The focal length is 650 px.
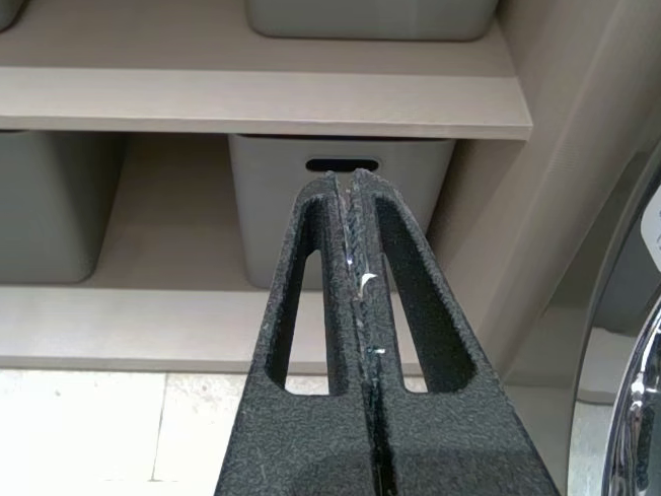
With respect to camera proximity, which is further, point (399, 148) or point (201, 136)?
point (201, 136)

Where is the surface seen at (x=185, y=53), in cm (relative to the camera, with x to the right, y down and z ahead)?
(-13.3, -17.9, 59.4)

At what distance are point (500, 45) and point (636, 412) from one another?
367mm

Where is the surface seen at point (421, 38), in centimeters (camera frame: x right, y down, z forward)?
(8.5, -19.7, 61.3)

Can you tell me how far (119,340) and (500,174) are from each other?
53.0cm

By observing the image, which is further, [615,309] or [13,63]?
[13,63]

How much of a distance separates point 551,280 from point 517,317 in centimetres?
7.2

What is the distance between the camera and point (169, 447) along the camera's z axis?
2.676 ft

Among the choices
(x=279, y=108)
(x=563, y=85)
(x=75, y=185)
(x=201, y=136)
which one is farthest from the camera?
(x=201, y=136)

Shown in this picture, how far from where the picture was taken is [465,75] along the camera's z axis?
59.4cm

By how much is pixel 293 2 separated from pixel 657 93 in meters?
0.304

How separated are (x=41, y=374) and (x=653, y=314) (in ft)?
2.481

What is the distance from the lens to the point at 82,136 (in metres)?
0.809

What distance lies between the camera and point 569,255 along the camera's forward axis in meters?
0.604

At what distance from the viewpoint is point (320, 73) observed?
1.923 ft

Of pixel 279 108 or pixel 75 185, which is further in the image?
pixel 75 185

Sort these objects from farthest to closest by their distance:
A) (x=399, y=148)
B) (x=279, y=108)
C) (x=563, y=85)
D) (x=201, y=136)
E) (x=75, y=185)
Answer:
(x=201, y=136) → (x=75, y=185) → (x=399, y=148) → (x=279, y=108) → (x=563, y=85)

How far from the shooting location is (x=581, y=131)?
0.492 m

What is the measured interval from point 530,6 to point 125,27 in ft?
1.210

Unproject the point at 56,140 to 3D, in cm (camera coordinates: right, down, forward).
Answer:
(-30.3, -12.0, 71.3)

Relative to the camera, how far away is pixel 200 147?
3.542 feet

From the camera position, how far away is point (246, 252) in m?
0.856

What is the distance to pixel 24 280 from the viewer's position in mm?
890
